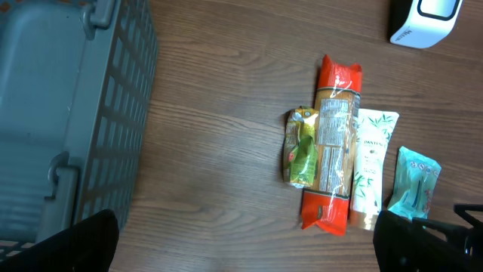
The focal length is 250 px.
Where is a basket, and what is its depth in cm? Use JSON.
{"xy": [50, 63], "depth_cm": 39.5}
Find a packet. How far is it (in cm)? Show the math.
Position in the image: (299, 146)
Edge pixels: (299, 187), (301, 107)
Span in pixels = sqrt((301 - 299)^2 + (187 - 107)^2) = 80 px
Actual span ≈ 12.8 cm
Depth = focal length * actual span / span in pixels = 250 * 12.8 / 80 = 40.0 cm
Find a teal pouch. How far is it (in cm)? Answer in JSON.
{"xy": [418, 169], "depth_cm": 43.9}
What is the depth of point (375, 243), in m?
0.09
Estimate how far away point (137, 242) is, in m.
0.41
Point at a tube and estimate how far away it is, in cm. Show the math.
Position in the image: (376, 122)
Edge pixels: (357, 226), (379, 111)
Span in pixels = sqrt((379 - 357)^2 + (226 - 111)^2) = 117 px
Actual span ≈ 20.9 cm
Depth = focal length * actual span / span in pixels = 250 * 20.9 / 117 = 44.7 cm
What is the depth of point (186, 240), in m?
0.41
